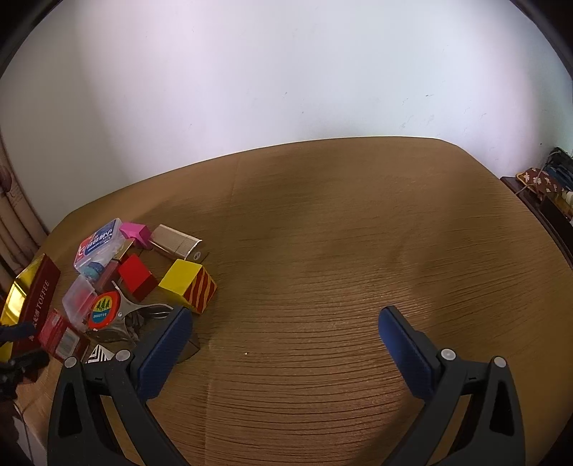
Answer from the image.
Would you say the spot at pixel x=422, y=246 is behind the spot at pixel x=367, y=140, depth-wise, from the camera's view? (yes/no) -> no
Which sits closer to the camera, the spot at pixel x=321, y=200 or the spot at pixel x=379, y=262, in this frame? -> the spot at pixel x=379, y=262
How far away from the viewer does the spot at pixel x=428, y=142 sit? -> 263 millimetres
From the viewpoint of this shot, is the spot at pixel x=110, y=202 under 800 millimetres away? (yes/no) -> yes
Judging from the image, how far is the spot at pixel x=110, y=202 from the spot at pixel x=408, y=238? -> 479 millimetres
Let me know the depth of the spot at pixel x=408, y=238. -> 143 millimetres
